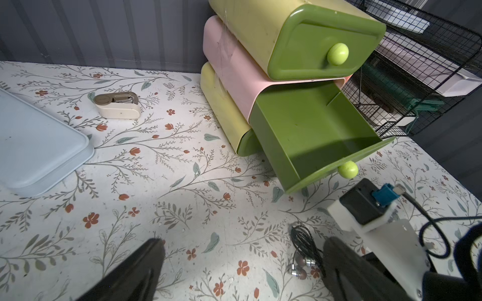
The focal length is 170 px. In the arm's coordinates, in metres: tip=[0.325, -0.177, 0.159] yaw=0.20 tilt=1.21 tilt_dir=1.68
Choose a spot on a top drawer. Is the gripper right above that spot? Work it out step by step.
Top drawer: pixel (325, 41)
Spot straight below the gripper: (214, 280)
Offset right in the image ≈ 0.092 m
Offset up in the image ≈ 0.198 m
Image right, in the arm's axes = (cos(yaw), sin(yaw)) = (cos(0.20), sin(0.20)) = (0.980, 0.199)
Image up, in the arm's axes = (-sin(yaw), cos(yaw)) = (-0.199, 0.980)
Move = offset right * image right + offset up * image up = 0.092 * (0.980, 0.199) + 0.198 * (-0.199, 0.980) = (0.051, 0.212) m
Goal = tip + move = (0.325, -0.177) + (0.051, 0.212) = (0.376, 0.035) m
Length of the move = sqrt(0.051^2 + 0.212^2) = 0.218 m
Lined up (within 0.02 m)? 0.218 >= 0.02, so no
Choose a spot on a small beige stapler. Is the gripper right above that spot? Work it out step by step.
Small beige stapler: pixel (117, 105)
Spot straight below the gripper: (214, 280)
Offset right in the image ≈ -0.193 m
Offset up in the image ≈ 0.223 m
Image right, in the arm's axes = (cos(yaw), sin(yaw)) = (cos(0.20), sin(0.20)) = (0.980, 0.199)
Image up, in the arm's axes = (-sin(yaw), cos(yaw)) = (-0.199, 0.980)
Move = offset right * image right + offset up * image up = -0.193 * (0.980, 0.199) + 0.223 * (-0.199, 0.980) = (-0.234, 0.180) m
Goal = tip + move = (0.325, -0.177) + (-0.234, 0.180) = (0.091, 0.003) m
Length of the move = sqrt((-0.234)^2 + 0.180^2) = 0.295 m
Lined up (within 0.02 m)? 0.295 >= 0.02, so no
